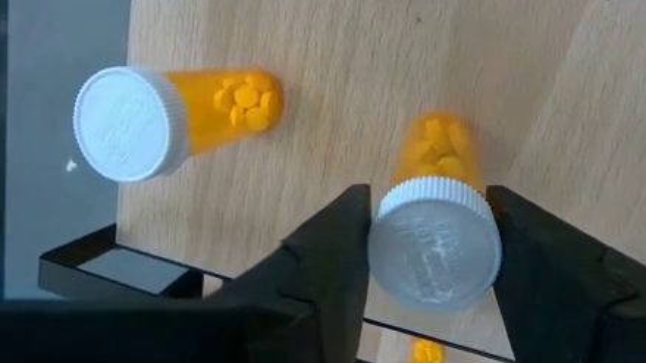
**Question:** Guess how far the small orange bottle at (156, 116) is from the lens.
**Answer:** 0.105 metres

**Question:** Give me the longest visible dimension of the small orange bottle at (156, 116).
**Answer:** 0.059 metres

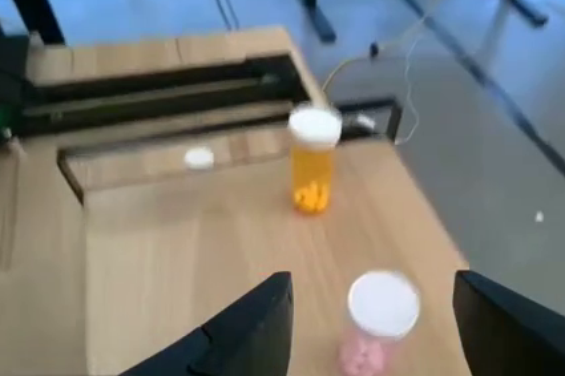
**Question:** Guess how far the orange medicine bottle at (314, 120) is from the lens.
**Answer:** 0.214 metres

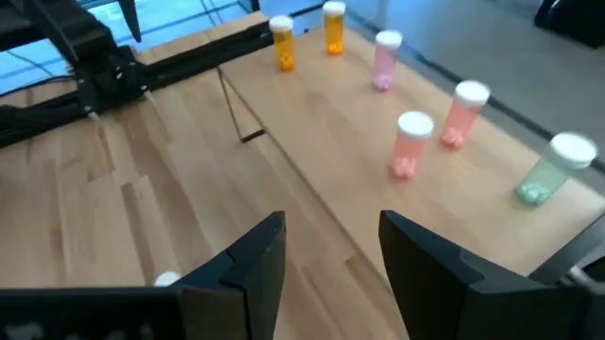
**Question:** Guess how far the round white cap at (414, 122) is from the lens.
**Answer:** 0.237 metres

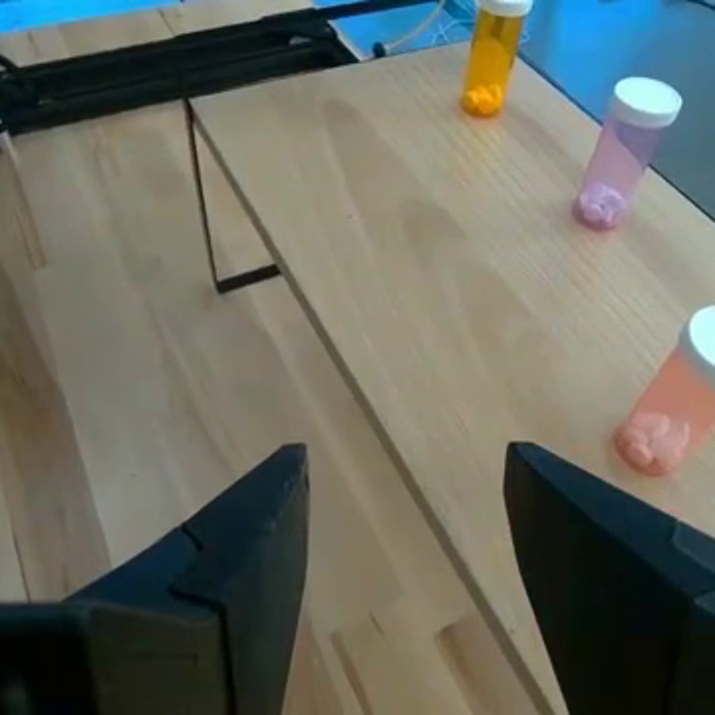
**Question:** Guess how far the pink-purple bottle at (646, 98) is from the lens.
**Answer:** 0.251 metres

